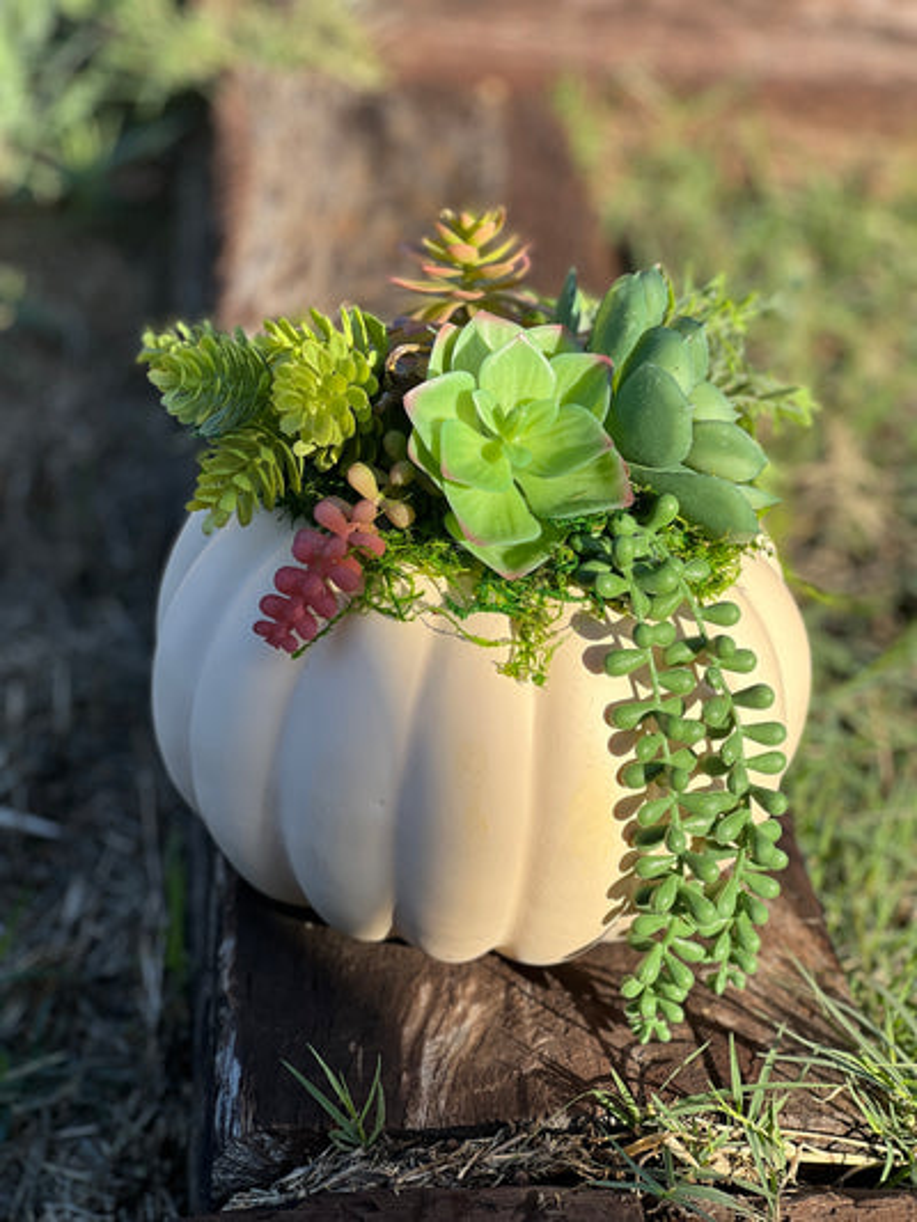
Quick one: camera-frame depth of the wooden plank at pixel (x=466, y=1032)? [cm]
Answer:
59.0
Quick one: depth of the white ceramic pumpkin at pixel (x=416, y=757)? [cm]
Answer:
54.0
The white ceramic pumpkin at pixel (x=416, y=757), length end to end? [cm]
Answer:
18.7
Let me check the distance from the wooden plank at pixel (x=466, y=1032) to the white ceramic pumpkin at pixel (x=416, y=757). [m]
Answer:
0.104
